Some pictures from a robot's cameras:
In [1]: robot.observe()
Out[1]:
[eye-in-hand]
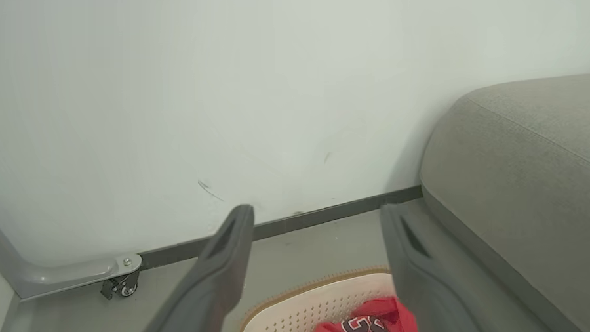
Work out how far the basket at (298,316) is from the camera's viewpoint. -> Around 47 cm.
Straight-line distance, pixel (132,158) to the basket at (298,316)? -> Best guess: 36 cm.
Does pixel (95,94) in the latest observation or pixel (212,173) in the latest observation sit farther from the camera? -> pixel (212,173) in the latest observation
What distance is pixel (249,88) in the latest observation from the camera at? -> 54 cm.
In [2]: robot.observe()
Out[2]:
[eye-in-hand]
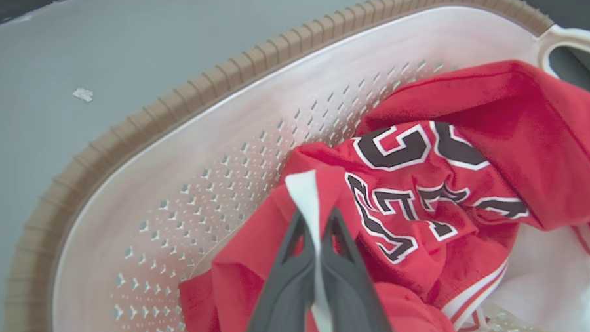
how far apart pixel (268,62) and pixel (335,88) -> About 6 cm.
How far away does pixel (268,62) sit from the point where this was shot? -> Pixel (268,62) sits about 13 cm away.
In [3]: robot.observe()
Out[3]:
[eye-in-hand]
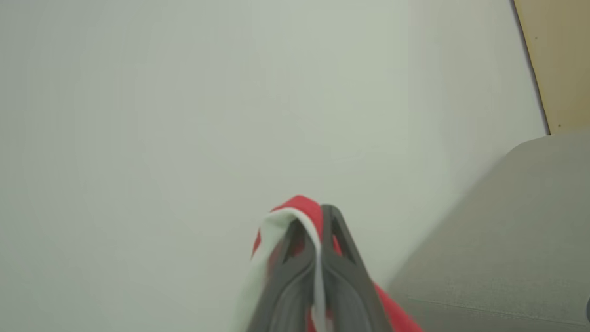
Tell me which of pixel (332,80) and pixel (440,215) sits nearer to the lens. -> Should be pixel (332,80).
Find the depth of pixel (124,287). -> I'd estimate 45 cm.
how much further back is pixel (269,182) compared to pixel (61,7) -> 14 cm, approximately.
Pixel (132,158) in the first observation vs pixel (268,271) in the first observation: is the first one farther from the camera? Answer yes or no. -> No
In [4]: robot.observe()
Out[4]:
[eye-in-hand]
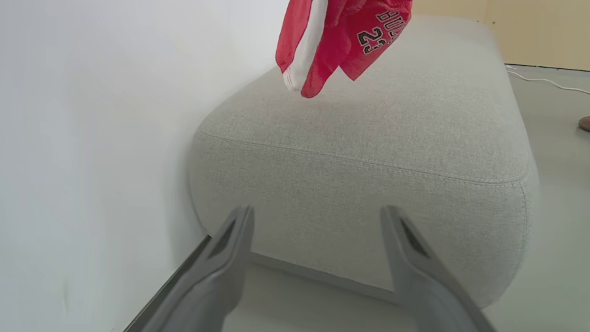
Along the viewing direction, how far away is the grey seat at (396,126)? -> Somewhere near 45 cm.
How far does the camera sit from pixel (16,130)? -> Pixel (16,130) sits about 37 cm away.
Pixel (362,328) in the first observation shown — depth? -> I'd estimate 45 cm.
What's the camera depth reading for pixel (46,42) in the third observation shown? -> About 44 cm from the camera.
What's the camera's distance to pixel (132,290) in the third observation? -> It's roughly 45 cm from the lens.
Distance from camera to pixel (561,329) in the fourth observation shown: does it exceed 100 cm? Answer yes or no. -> No
